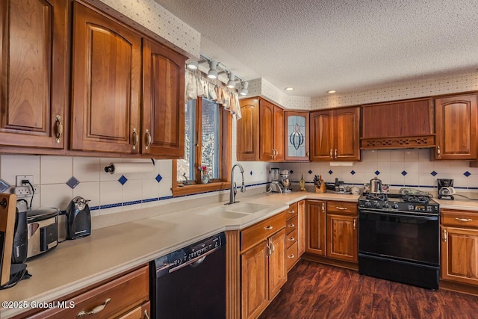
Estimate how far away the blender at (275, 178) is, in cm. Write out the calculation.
Edge pixels: (276, 167), (275, 191)
Physical size ~ 35.3 cm
Apparent size = sqrt((276 - 275)**2 + (191 - 167)**2) = 24 px
Focal length ~ 250 px
Depth = focal length * physical size / apparent size = 250 * 35.3 / 24 = 367.7 cm
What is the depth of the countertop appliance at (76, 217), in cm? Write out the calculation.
Edge pixels: (77, 196), (78, 238)
Physical size ~ 23.8 cm
Apparent size = sqrt((78 - 77)**2 + (238 - 196)**2) = 42 px
Depth = focal length * physical size / apparent size = 250 * 23.8 / 42 = 141.7 cm
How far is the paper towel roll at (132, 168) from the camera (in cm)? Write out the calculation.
Edge pixels: (104, 168), (154, 167)
Physical size ~ 32.9 cm
Apparent size = sqrt((154 - 104)**2 + (168 - 167)**2) = 50 px
Depth = focal length * physical size / apparent size = 250 * 32.9 / 50 = 164.5 cm
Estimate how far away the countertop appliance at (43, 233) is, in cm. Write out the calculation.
Edge pixels: (39, 208), (39, 254)
Physical size ~ 21.0 cm
Apparent size = 254 - 208 = 46 px
Depth = focal length * physical size / apparent size = 250 * 21.0 / 46 = 114.1 cm
